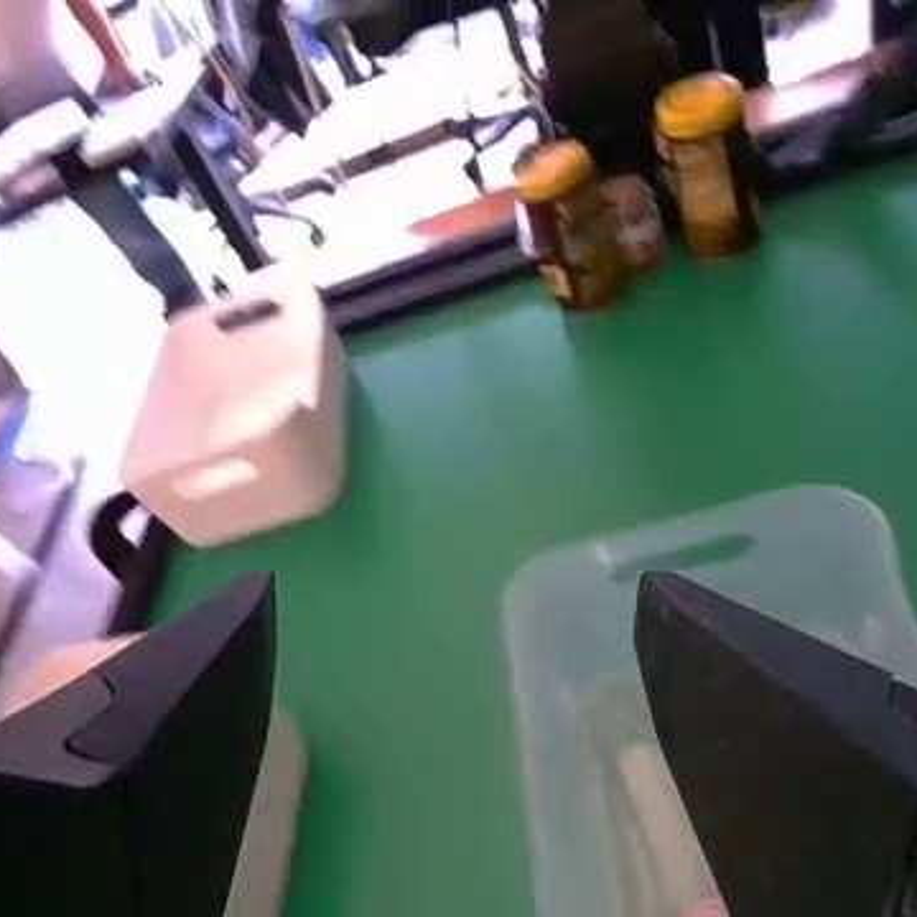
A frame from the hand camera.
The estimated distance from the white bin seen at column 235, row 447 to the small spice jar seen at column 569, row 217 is 26.3cm.
